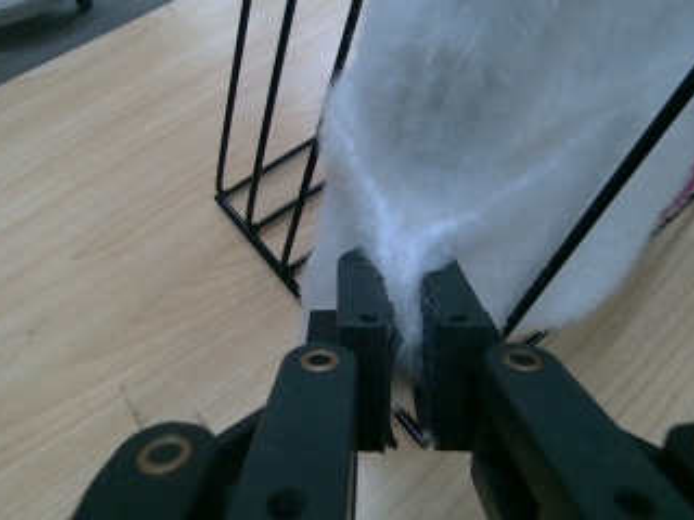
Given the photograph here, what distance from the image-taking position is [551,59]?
0.097 metres

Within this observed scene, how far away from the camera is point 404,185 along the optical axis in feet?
0.316

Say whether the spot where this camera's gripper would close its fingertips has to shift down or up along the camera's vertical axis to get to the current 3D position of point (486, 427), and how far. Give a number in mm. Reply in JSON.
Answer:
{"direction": "down", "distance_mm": 19}

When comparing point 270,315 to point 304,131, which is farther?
point 304,131

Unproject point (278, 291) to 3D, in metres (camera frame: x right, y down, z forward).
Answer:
(-0.032, 0.015, 0.218)

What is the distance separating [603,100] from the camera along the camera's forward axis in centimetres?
9.7

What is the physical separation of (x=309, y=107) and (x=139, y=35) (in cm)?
16.2

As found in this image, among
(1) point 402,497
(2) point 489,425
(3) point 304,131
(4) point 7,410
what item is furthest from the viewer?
(3) point 304,131

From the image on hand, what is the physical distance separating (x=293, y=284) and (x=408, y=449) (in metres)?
0.086

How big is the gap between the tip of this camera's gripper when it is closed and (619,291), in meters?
0.140

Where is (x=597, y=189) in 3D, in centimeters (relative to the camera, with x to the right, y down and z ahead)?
(5.2, -1.5, 9.8)

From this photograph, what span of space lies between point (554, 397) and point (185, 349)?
0.176m

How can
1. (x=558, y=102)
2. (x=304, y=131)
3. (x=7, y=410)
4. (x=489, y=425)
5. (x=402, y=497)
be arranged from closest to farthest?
1. (x=489, y=425)
2. (x=558, y=102)
3. (x=402, y=497)
4. (x=7, y=410)
5. (x=304, y=131)

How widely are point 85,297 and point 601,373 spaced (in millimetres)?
231

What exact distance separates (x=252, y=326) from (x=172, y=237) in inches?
2.75

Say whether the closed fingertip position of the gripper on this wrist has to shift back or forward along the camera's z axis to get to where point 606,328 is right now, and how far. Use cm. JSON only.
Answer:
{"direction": "forward", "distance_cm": 8.1}

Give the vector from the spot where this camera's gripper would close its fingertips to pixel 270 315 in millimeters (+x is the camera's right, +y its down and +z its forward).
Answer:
(-44, 17, 98)

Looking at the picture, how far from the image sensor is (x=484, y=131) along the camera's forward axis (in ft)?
0.310

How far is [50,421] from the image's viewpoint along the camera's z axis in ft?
0.636

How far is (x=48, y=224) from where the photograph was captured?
25.3 cm

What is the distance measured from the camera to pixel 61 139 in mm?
290

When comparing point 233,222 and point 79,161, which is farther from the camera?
point 79,161

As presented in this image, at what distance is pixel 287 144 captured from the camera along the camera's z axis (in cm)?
26.9

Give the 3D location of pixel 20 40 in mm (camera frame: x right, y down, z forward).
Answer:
(-995, -672, 1420)

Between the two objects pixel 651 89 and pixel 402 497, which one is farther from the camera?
pixel 402 497

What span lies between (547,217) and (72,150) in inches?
11.21

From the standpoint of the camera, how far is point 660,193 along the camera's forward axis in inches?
4.00
